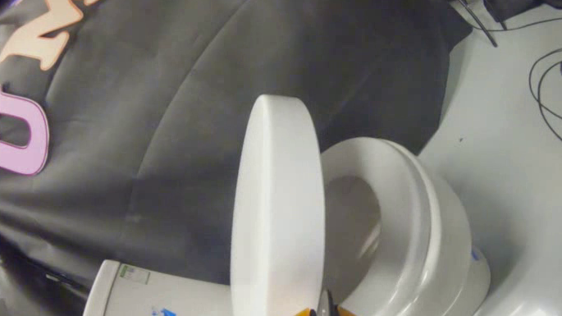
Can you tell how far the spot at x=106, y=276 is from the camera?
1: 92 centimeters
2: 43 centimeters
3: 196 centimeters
2
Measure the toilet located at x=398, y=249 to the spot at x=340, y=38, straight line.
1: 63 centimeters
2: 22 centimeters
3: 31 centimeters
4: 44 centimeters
1
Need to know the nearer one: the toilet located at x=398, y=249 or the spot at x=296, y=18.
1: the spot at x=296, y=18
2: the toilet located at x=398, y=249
2
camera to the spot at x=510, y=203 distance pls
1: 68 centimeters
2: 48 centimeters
2
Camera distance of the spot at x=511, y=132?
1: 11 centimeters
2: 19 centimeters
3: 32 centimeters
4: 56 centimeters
4
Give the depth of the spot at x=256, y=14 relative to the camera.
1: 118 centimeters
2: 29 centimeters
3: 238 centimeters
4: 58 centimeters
4
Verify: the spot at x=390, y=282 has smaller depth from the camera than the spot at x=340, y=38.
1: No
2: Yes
2
